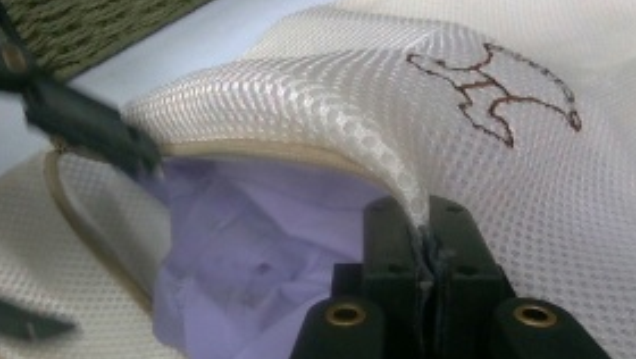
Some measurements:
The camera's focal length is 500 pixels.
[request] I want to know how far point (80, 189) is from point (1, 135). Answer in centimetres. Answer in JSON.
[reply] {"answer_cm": 10.6}
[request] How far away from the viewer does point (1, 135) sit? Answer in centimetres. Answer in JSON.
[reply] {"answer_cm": 32.2}
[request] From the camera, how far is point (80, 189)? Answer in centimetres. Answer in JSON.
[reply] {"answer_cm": 25.6}
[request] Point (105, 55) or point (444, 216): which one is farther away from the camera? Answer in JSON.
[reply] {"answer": "point (105, 55)"}
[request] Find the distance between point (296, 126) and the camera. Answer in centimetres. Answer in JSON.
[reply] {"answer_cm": 13.4}
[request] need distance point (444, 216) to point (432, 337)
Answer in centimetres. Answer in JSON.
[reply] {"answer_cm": 2.5}
